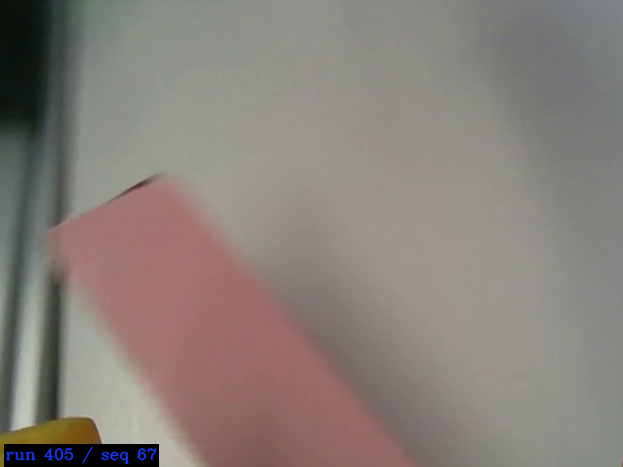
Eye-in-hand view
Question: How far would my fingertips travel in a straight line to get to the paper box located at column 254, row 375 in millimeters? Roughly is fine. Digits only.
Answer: 53

